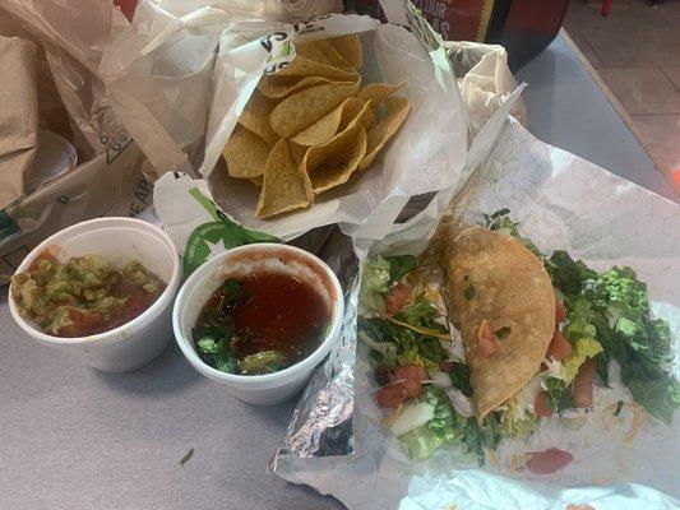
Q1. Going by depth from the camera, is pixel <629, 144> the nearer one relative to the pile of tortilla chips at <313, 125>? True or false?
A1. false

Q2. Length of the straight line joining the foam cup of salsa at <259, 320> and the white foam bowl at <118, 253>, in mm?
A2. 99 mm

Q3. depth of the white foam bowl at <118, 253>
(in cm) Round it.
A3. 52 cm

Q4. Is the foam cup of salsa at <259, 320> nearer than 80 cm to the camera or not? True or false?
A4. true

